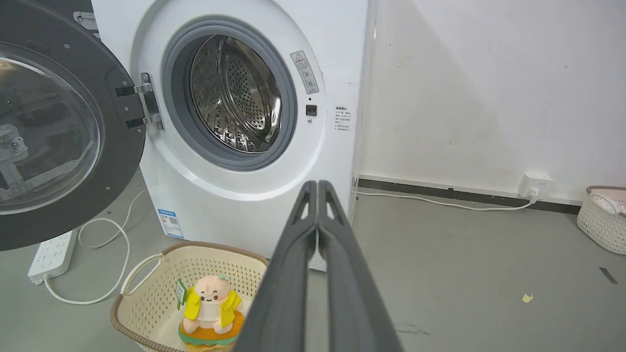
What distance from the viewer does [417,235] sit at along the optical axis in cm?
84.9

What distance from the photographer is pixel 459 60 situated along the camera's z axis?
812 mm

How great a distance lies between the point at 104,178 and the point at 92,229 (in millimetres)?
529

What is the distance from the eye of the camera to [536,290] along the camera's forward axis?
641mm

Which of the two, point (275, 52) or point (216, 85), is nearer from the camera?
point (275, 52)

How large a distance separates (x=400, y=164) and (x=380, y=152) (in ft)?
0.33

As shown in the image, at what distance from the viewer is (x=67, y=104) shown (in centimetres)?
43.2

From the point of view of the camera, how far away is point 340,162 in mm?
507

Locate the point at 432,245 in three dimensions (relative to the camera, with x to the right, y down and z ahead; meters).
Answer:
(0.406, 0.248, 0.806)

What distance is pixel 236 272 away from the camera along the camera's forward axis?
60.8 centimetres

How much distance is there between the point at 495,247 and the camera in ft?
2.59

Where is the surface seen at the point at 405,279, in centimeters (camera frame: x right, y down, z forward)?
(26.9, 31.1, 69.2)

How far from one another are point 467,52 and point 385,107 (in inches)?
12.37

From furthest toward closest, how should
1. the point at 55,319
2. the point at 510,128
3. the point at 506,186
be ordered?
the point at 506,186 → the point at 510,128 → the point at 55,319

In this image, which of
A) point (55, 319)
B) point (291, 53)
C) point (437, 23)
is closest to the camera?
point (291, 53)

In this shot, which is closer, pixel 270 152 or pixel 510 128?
pixel 270 152

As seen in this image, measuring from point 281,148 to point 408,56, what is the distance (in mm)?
619

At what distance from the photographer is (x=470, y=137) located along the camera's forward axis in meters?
0.91

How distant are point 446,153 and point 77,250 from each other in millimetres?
1395

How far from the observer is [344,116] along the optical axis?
46.3cm

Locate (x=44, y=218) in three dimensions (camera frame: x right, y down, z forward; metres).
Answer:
(-0.548, 0.096, 0.465)

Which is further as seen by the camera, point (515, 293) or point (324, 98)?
point (515, 293)

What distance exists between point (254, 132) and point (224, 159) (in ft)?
1.17
